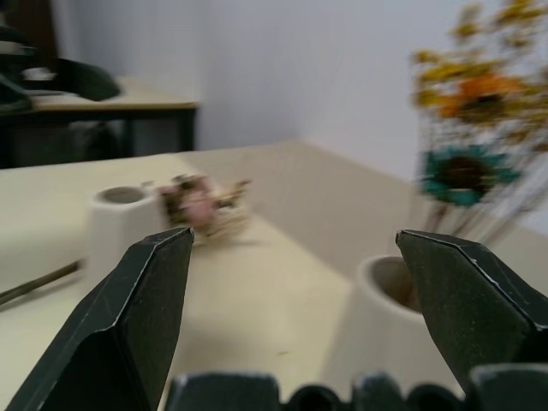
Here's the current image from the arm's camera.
Out of pixel <109, 227> and pixel <241, 241>, closest to the camera is pixel <109, 227>.
The range from the camera to pixel <154, 388> is 6.9 cm.
Relative to the camera, pixel <488, 280> sits at a depth of 6.7 cm.
From the lens, pixel <448, 331> is about 8.0 cm away.
In camera coordinates, pixel <437, 317> has a depth of 8.4 cm.
Along the camera's viewing axis, pixel <113, 238> is 20.4 cm out.
